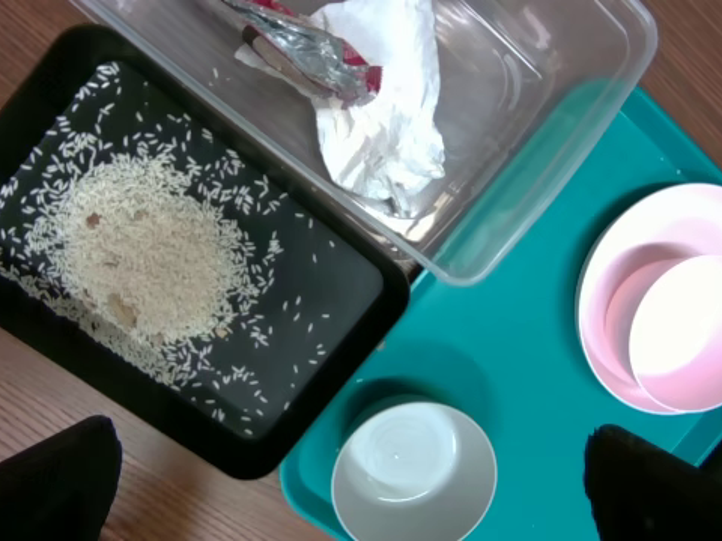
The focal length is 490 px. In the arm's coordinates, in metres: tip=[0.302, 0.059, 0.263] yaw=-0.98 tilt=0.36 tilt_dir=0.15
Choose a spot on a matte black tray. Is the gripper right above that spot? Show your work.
Matte black tray: pixel (331, 280)
Where the gripper would land: (295, 270)
Offset right in the image ≈ 0.027 m
Offset up in the image ≈ -0.007 m
Image right, in the arm's axes = (cos(yaw), sin(yaw)) = (cos(-0.98), sin(-0.98)) = (0.557, -0.830)
Image up, in the arm's axes = (-sin(yaw), cos(yaw)) = (0.830, 0.557)
Move = offset right × image right + offset up × image up = 0.027 × (0.557, -0.830) + (-0.007) × (0.830, 0.557) = (0.009, -0.026) m
Goal = tip + move = (0.302, 0.059) + (0.009, -0.026) = (0.311, 0.033) m
Distance to move = √(0.009² + (-0.026)²) = 0.028 m
Lined up (within 0.02 m)? 0.028 ≥ 0.02, so no
